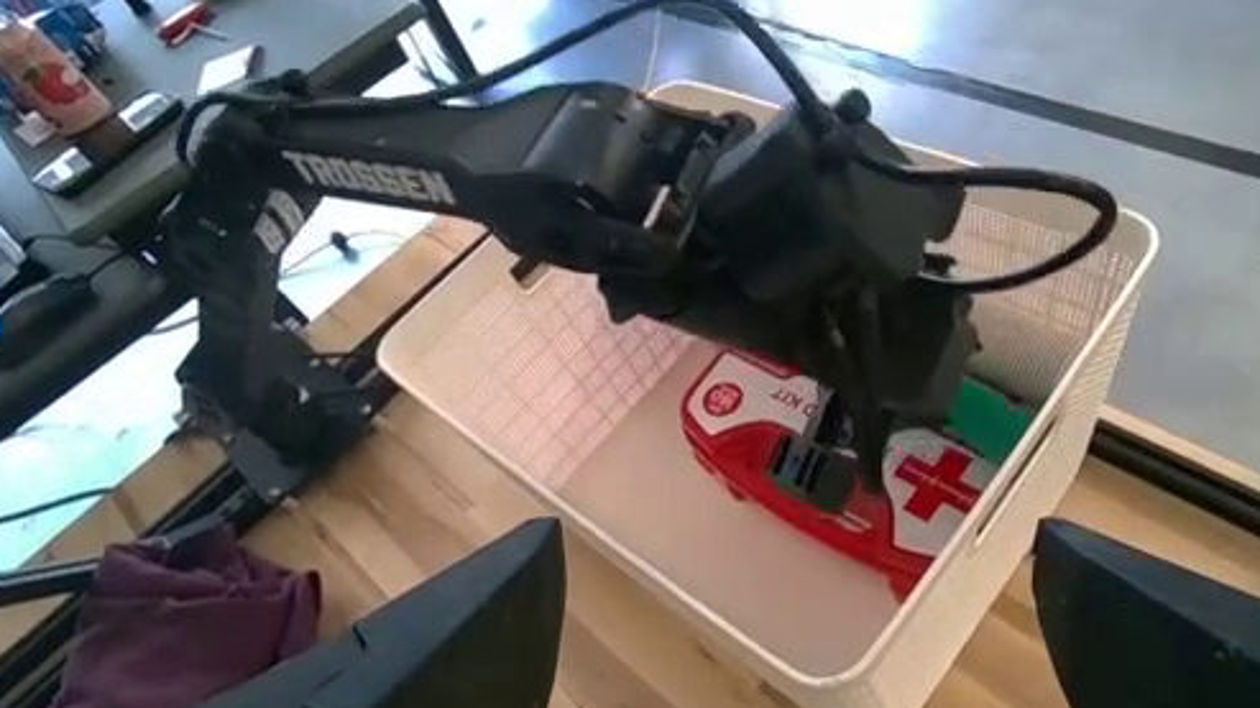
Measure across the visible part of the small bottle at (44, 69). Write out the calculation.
Actual size ≈ 7.2 cm
Edges: (17, 97), (63, 51)
Size in pixels = √((63 - 17)² + (97 - 51)²) = 65 px
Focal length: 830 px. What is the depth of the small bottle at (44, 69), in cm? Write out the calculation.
Depth = focal length × actual size / size in pixels = 830 × 7.2 / 65 = 91.9 cm
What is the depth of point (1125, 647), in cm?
8.5
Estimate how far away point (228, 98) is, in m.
0.419
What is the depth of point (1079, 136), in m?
2.011
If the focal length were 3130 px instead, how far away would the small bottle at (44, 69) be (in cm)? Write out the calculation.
Depth = focal length × actual size / size in pixels = 3130 × 7.2 / 65 = 346.7 cm
